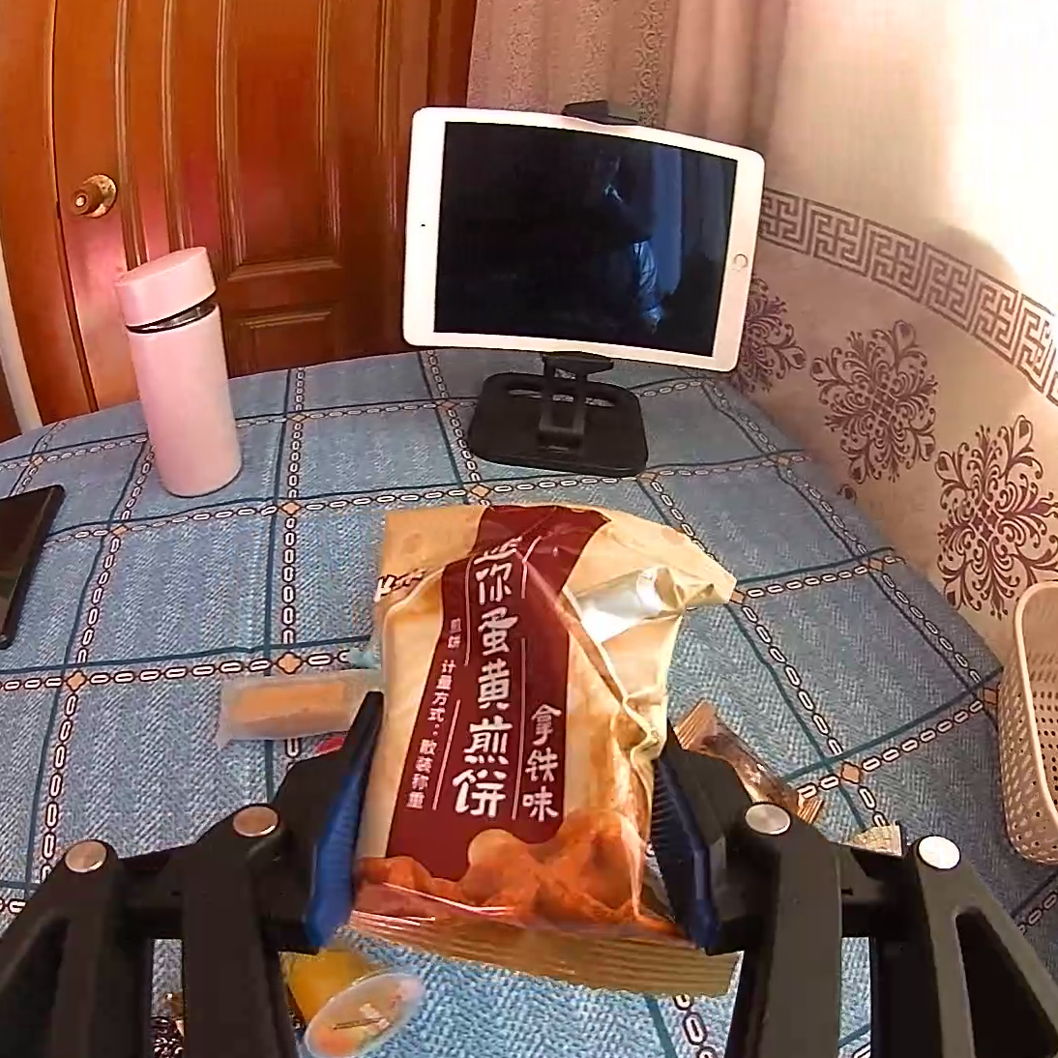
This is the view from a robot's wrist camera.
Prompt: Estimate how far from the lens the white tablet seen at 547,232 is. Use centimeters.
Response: About 34.7 centimeters

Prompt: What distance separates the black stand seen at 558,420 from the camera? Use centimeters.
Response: About 43.4 centimeters

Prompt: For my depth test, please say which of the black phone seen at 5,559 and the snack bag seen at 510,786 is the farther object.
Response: The black phone

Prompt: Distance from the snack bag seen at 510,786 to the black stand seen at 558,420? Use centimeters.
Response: About 38.0 centimeters

